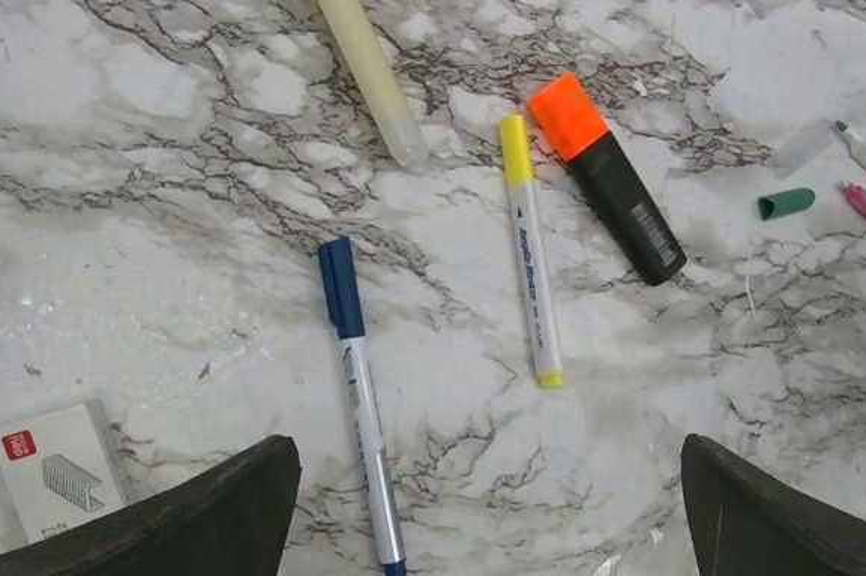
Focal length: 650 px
When the green cap at 791,201 is spotted before the blue cap at 335,251 during a straight side-to-side glance across the photo, toward which side, right or left, is the glance moving?
=> Left
Suppose the image is mirrored so that its top and bottom trade places. Is the green cap at 791,201 then on the right or left side?
=> Right
If a tool sweeps the white pen at 535,278 leftward in the camera image, does the white pen at 535,278 get closer to the blue cap at 335,251?
=> Yes
